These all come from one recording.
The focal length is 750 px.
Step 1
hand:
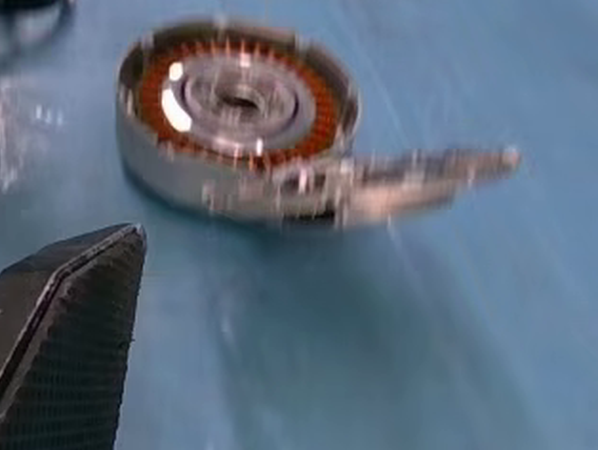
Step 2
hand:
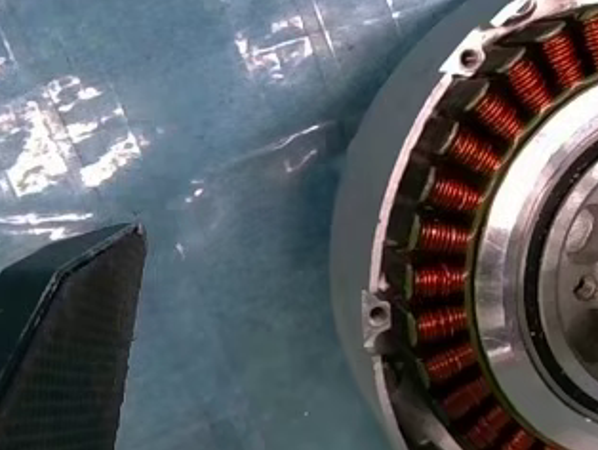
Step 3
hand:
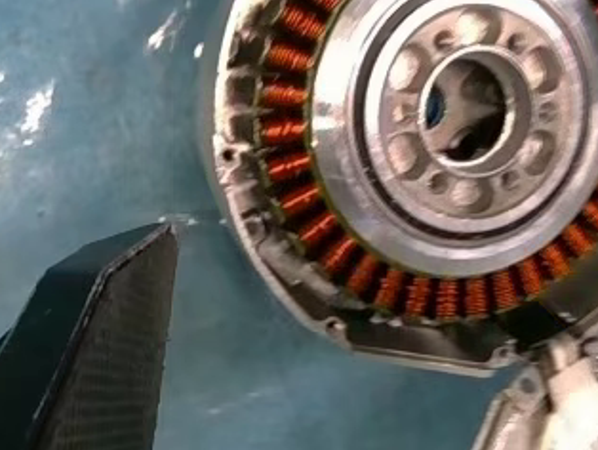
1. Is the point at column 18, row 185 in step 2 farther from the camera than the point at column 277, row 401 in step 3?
no
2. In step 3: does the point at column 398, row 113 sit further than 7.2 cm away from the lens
yes
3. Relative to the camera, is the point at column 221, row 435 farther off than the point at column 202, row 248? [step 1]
no
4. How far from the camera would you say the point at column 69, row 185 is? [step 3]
14.2 cm
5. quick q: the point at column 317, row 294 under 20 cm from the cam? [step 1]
no
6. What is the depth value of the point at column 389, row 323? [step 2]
10.7 cm
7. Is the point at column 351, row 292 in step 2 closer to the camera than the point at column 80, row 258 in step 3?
no
